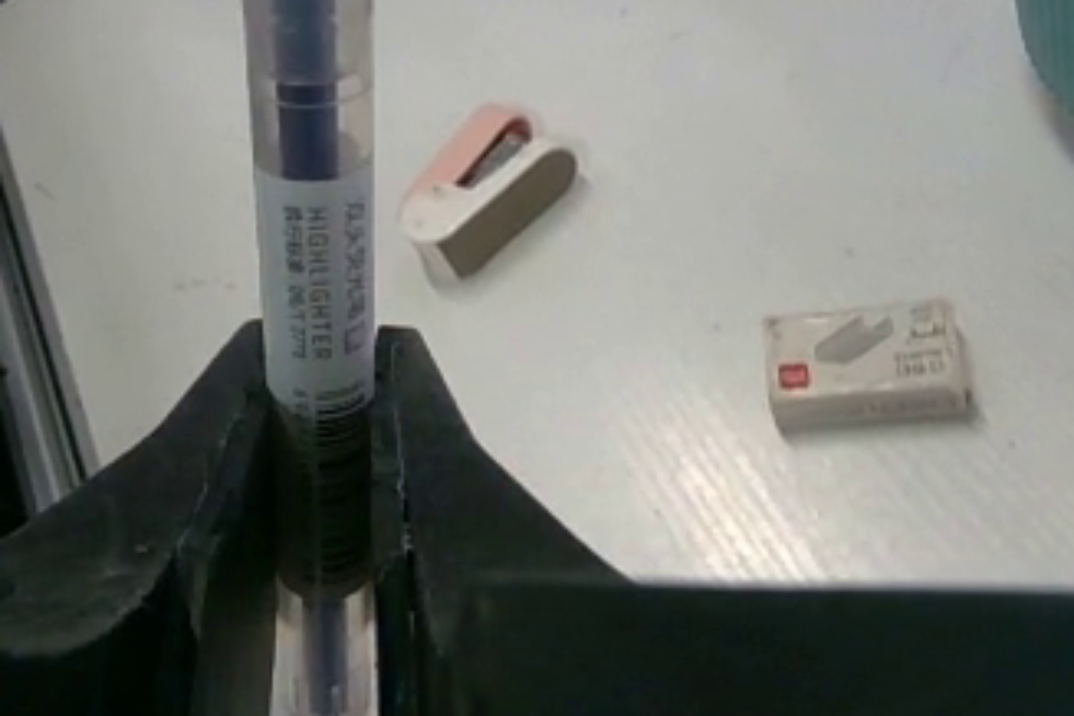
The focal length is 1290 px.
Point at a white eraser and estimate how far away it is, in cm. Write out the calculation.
Pixel: (852, 366)
Endpoints: (770, 377), (963, 356)
Size in the image = sqrt((963 - 770)^2 + (377 - 356)^2) = 194 px
Real size ≈ 5.3 cm
Depth = focal length * real size / size in the image = 1290 * 5.3 / 194 = 35.2 cm
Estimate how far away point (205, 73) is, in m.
0.596
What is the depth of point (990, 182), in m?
0.406
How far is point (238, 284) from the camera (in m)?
0.511
